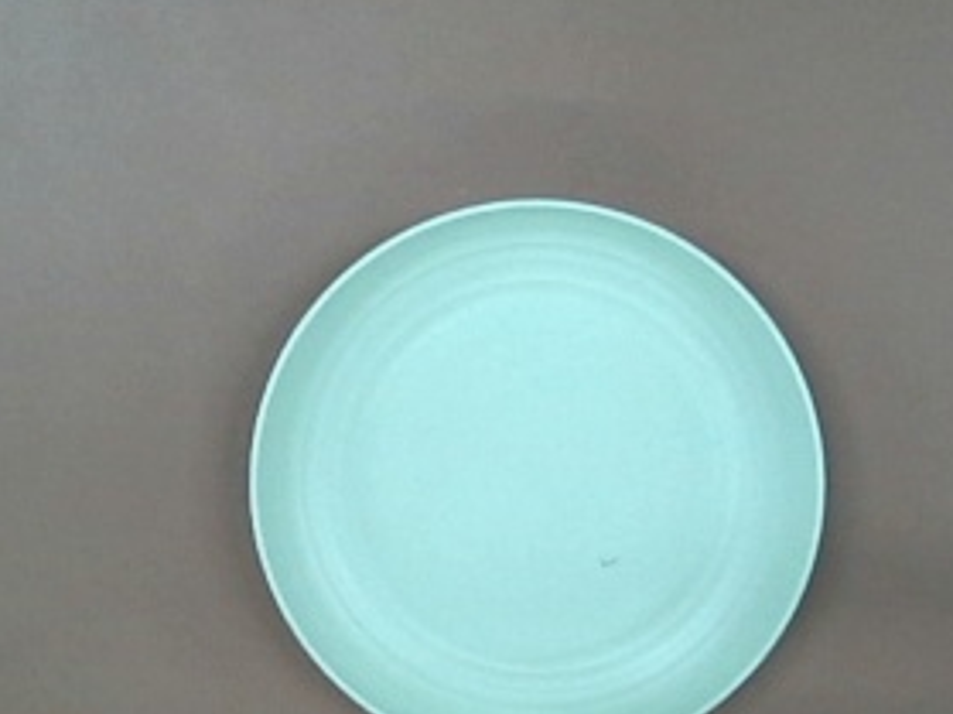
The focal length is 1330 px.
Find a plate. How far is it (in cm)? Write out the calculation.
Position in the image: (541, 462)
Edges: (251, 481), (821, 481)
Span in pixels = 821 - 251 = 570 px
Physical span ≈ 22.7 cm
Distance = focal length · physical span / span in pixels = 1330 · 22.7 / 570 = 53.0 cm
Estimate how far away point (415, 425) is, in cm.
54.3
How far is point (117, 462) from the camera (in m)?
0.559
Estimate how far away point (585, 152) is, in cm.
53.0
